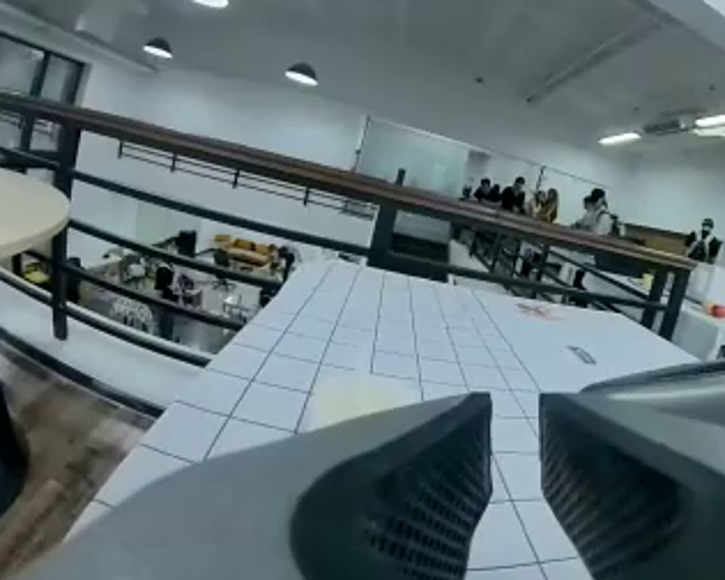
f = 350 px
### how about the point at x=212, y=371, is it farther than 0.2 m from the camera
yes

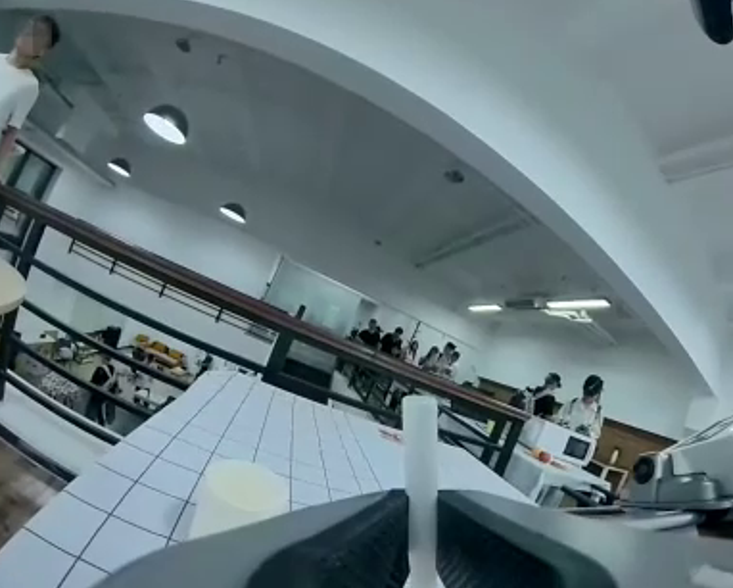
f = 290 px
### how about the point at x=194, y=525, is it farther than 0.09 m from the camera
yes

